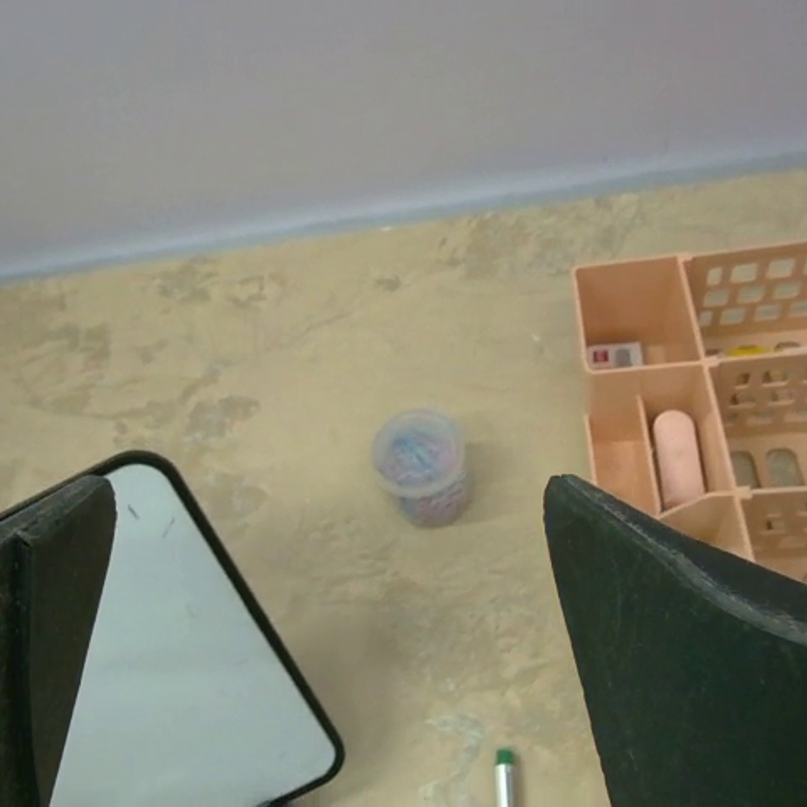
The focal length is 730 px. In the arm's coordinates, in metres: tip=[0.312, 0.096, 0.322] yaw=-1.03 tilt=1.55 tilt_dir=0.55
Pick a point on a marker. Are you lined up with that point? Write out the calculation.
Marker: at (503, 755)
Spot straight below the gripper: (495, 781)
Error right in the picture ≈ 0.006 m
Error up in the picture ≈ 0.012 m
Picture right, in the arm's axes = (cos(yaw), sin(yaw)) = (cos(-1.03), sin(-1.03)) = (0.515, -0.857)
Picture up, in the arm's axes = (-sin(yaw), cos(yaw)) = (0.857, 0.515)
Move = error right · picture right + error up · picture up = 0.006 · (0.515, -0.857) + 0.012 · (0.857, 0.515) = (0.013, 0.001) m
Goal = tip + move = (0.312, 0.096) + (0.013, 0.001) = (0.325, 0.097) m
Distance to move = √(0.013² + 0.001²) = 0.013 m
Lined up (within 0.02 m)? 0.013 < 0.02, so yes
